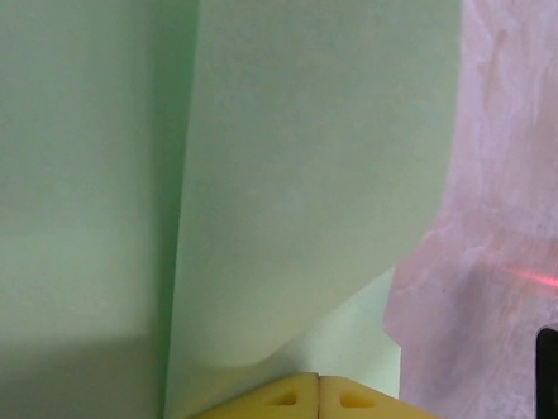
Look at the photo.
Prompt: what's the real distance the spot at (352, 362) to the spot at (319, 331)
Use mm.
Response: I get 18 mm.

Prompt: What's the extra depth of the spot at (527, 398) beyond the spot at (190, 233)? Use mm.
Response: That's about 231 mm.

Prompt: Determine whether the spot at (449, 319) is positioned at a distance of less than 71 mm from the camera.
Response: No

